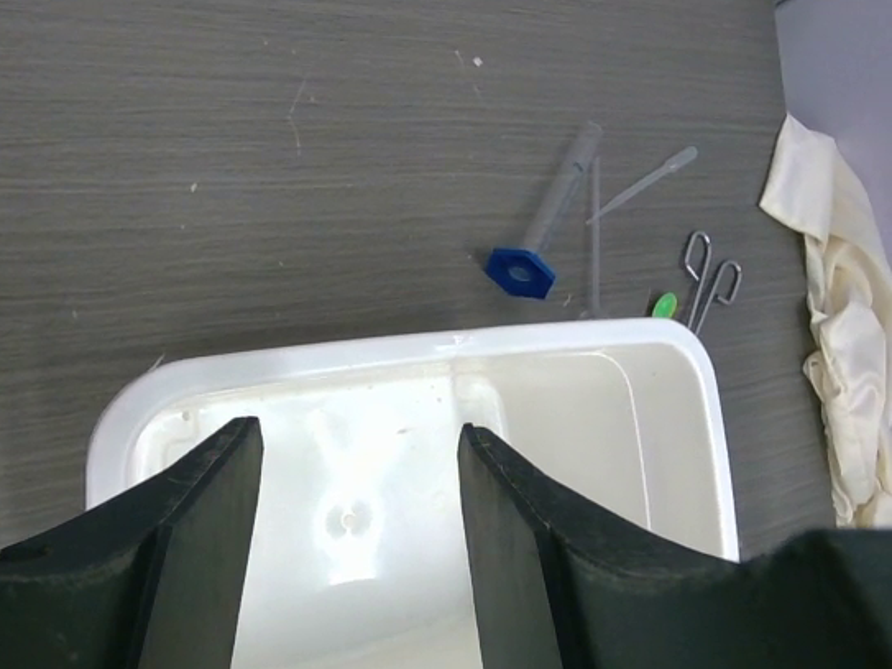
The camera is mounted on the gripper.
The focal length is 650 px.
Robot, how far forward along the tool axis is the blue cap @ (518, 270) from your fingertips? I need it in cm.

29 cm.

If the hand keeps moving straight where it points, how far until the fingertips are level with the white bin @ (357, 645)? I need it in cm.

5 cm.

Give the horizontal offset in the image from the fingertips to the blue cap @ (518, 270). I need it in cm.

Right: 12 cm.

